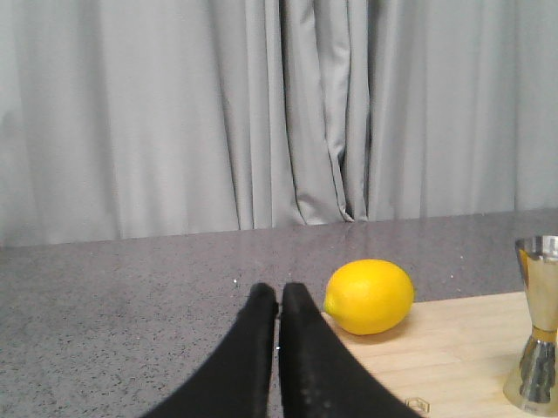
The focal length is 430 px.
Prompt: The camera is staying still. Which way should the jigger move so it's centred from side to side in the photo?
Response: Left.

Prompt: Given that the jigger won't move, must the lemon go left or right to reach it?
Response: Right.

Prompt: Is the width of the lemon greater than 4.6 cm? Answer yes or no.
Response: Yes.

Prompt: Toward the lemon in the image: is the jigger moved up or down?
Response: Up.

